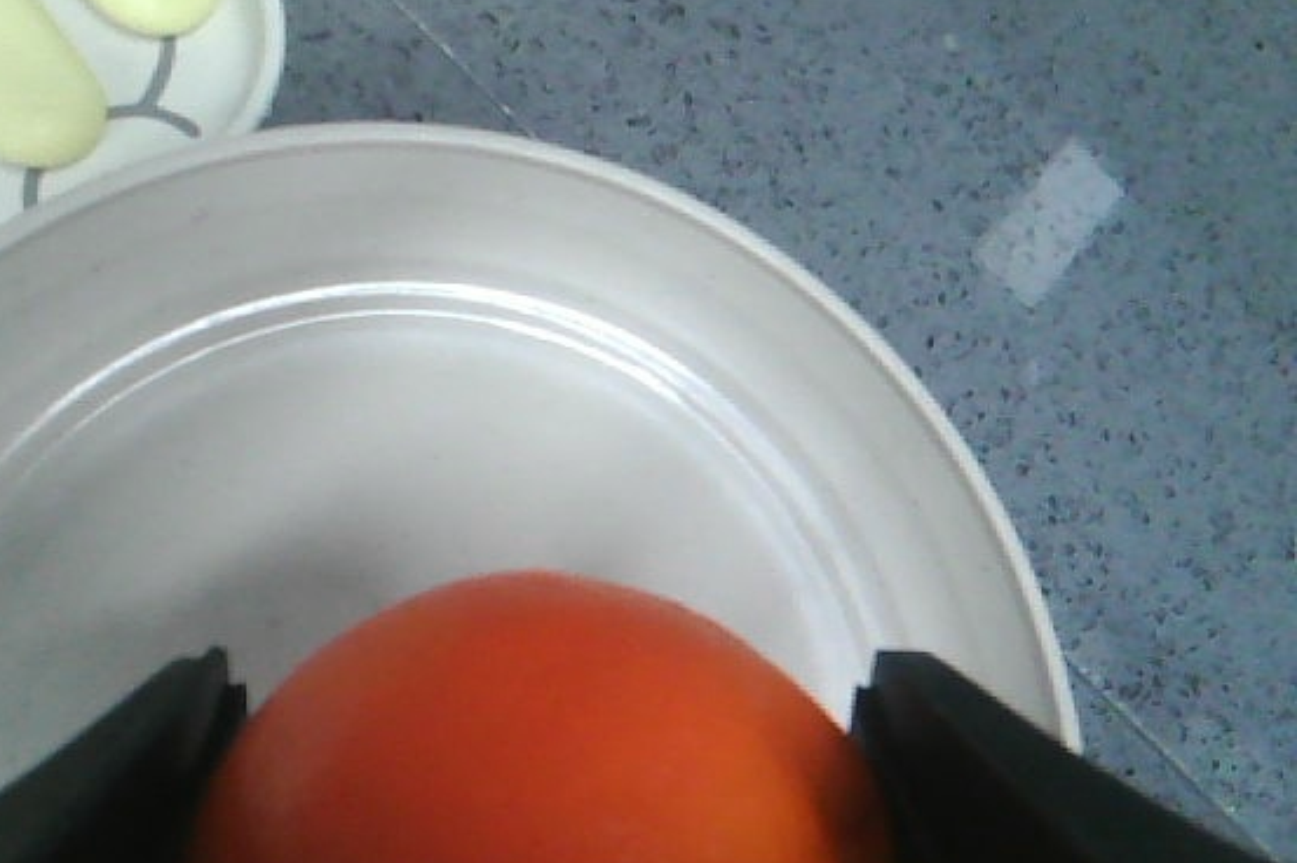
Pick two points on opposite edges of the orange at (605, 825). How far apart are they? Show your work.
True size ≈ 6.1 cm
Endpoints: (195, 825), (883, 825)
Size in pixels = 883 - 195 = 688 px
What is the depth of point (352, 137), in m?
0.171
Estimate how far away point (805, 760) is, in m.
0.100
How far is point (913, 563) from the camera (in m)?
0.193
